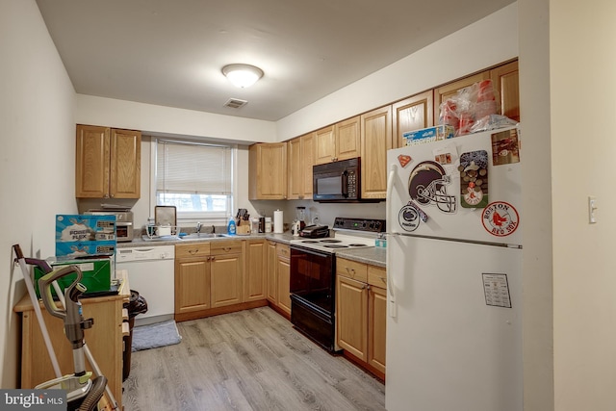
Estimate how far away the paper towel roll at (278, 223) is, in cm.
445.7
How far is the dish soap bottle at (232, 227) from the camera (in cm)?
431.2
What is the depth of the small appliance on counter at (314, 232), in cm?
373.0
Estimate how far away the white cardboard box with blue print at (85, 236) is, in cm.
198.4
